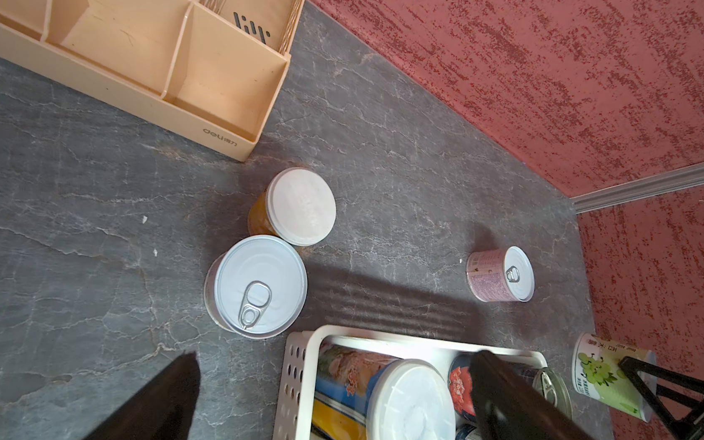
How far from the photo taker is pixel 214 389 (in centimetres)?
24.2

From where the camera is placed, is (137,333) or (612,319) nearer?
(137,333)

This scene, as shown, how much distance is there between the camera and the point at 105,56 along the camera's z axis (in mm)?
219

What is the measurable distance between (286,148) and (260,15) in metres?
0.18

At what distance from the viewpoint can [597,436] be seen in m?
0.57

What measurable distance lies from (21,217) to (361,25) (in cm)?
49.1

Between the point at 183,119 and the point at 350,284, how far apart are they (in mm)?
238

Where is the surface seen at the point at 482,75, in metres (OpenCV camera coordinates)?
(0.239, -0.251, 0.524)

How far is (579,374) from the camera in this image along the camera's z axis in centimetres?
37.5

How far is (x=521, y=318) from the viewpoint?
0.53 meters

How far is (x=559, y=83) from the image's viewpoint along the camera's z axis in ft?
1.70

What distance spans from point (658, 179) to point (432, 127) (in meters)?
0.60

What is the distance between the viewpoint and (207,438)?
0.762 feet

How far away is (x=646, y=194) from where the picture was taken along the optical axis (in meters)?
0.72

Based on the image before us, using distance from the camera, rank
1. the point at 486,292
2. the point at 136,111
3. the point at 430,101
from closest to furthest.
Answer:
1. the point at 136,111
2. the point at 486,292
3. the point at 430,101

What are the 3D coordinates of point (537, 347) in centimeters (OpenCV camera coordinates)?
(32.5, 21.0, 53.2)

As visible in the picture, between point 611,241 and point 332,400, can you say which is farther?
point 611,241

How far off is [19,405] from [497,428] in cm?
28.3

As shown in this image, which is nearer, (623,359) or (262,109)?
(262,109)

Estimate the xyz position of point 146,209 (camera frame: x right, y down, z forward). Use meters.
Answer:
(-0.183, -0.009, 0.239)

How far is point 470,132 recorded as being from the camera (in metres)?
0.58

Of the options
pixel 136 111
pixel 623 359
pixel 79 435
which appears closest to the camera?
pixel 79 435

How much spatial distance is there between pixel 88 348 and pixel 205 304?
8.2 centimetres
